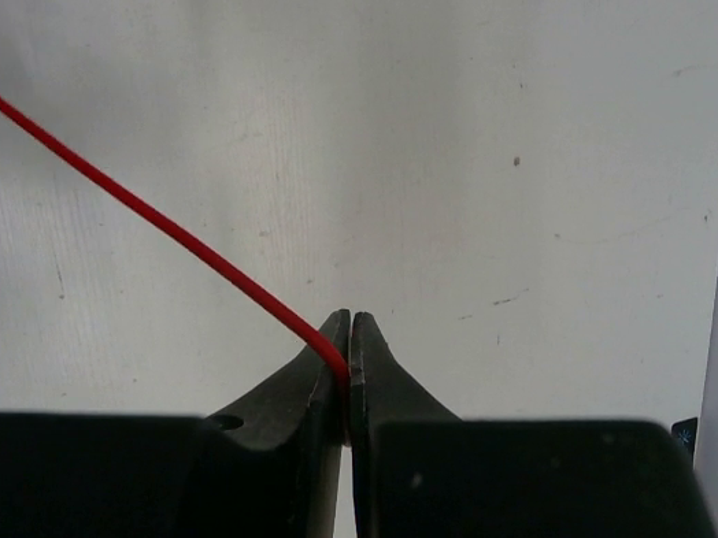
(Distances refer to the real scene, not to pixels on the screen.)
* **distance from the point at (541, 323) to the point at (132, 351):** 12.6 inches
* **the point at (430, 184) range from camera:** 15.5 inches
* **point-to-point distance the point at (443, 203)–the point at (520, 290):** 4.1 inches
